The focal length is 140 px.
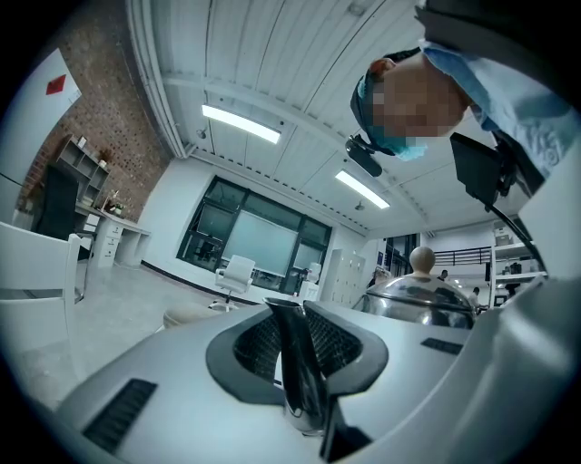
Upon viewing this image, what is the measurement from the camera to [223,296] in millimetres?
2567

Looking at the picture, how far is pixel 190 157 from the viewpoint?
2575mm

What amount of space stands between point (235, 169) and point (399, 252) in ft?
22.237

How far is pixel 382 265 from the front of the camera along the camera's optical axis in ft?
13.955

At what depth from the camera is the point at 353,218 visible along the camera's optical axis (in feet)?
12.379

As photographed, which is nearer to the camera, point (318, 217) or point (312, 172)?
point (312, 172)

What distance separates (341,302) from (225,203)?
3667mm

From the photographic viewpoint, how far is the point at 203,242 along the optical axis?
279.7 centimetres

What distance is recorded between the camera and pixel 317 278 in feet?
9.727

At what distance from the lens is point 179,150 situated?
2.156 meters

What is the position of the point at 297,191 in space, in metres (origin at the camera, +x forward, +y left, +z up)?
(3.381, -0.123, 1.079)

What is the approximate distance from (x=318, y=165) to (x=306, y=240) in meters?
1.994

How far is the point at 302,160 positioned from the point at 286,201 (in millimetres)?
1310

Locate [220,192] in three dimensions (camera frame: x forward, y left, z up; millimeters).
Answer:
(3097, 1795, 1034)

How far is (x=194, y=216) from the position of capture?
2.747 metres

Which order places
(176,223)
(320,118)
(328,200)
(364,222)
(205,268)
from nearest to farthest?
(320,118), (176,223), (205,268), (328,200), (364,222)

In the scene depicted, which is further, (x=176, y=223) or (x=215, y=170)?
(x=215, y=170)
